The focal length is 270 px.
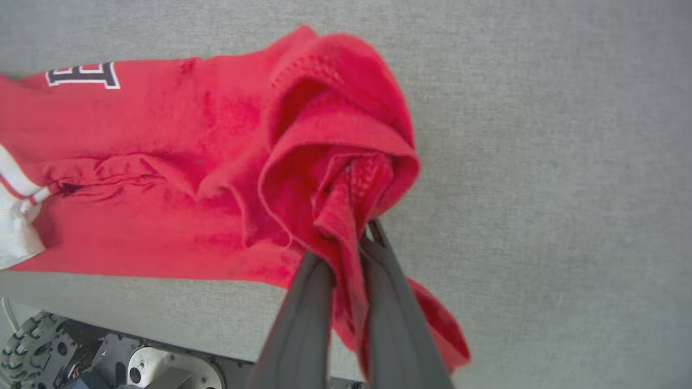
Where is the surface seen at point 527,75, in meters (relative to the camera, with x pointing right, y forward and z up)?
(0.107, 0.151, 0.067)

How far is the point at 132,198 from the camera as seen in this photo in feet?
0.566

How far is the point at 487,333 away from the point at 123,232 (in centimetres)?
24.8

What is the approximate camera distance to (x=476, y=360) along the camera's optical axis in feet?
0.531

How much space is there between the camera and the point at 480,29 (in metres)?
0.153

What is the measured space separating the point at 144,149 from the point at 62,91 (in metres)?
0.079

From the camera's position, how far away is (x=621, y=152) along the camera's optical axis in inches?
5.79

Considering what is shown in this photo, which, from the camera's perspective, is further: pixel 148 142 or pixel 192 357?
pixel 192 357

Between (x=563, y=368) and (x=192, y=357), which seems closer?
(x=563, y=368)

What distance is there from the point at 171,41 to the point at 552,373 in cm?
32.2

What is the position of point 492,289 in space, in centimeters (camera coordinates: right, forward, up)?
(8.8, 15.5, -5.9)

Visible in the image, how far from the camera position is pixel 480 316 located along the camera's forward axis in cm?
15.8

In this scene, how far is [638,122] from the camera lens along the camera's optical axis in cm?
14.6

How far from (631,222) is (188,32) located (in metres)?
0.297

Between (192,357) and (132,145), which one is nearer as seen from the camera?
(132,145)

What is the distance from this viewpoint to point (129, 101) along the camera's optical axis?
165mm

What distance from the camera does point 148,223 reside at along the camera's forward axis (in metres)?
0.174

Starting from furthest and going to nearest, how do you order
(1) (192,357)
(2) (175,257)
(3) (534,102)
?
(1) (192,357)
(2) (175,257)
(3) (534,102)

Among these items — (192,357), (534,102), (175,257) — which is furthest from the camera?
(192,357)

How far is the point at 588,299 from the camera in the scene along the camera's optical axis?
0.148m

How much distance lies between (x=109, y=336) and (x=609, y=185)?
0.686 metres

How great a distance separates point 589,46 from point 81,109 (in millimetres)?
324

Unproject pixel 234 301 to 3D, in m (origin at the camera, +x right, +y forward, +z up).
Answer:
(-0.075, 0.181, -0.077)
